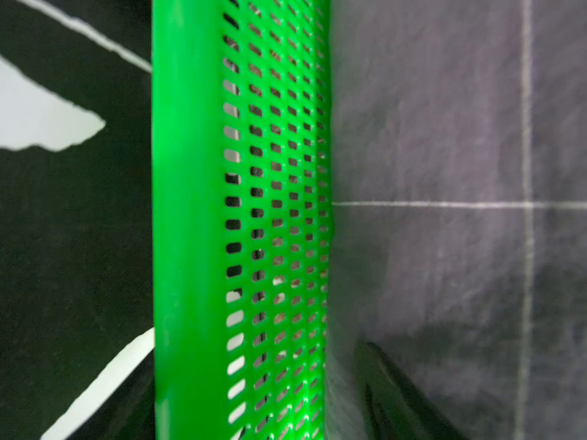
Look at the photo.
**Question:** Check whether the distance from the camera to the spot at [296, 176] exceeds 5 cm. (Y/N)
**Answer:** Y

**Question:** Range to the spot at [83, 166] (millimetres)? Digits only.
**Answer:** 124

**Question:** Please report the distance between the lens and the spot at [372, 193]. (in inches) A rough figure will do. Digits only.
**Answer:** 4

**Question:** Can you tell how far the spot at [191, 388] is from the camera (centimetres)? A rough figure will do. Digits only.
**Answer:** 6

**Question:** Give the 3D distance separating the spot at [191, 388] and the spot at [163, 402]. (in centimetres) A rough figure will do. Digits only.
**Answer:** 1

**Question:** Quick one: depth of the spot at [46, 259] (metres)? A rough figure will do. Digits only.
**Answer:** 0.11

